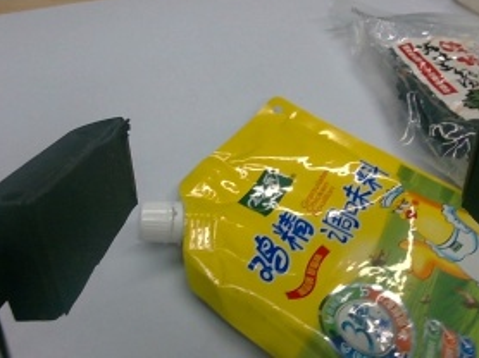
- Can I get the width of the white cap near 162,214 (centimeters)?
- 2.0 cm or so.
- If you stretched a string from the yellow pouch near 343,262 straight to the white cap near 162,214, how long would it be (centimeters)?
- I get 9.3 cm.
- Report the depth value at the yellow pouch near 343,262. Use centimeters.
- Estimated at 18.6 cm.
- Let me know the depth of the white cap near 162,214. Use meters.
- Looks like 0.184 m.
